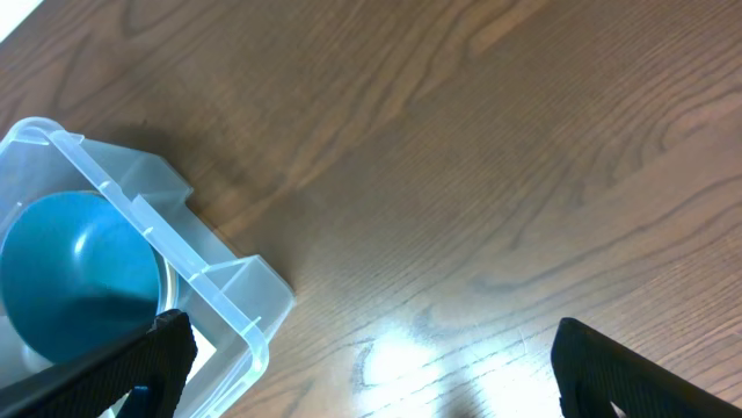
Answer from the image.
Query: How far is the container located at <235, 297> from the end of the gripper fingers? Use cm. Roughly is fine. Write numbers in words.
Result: twenty-five centimetres
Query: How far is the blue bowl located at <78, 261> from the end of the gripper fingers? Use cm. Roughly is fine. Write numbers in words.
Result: forty-four centimetres
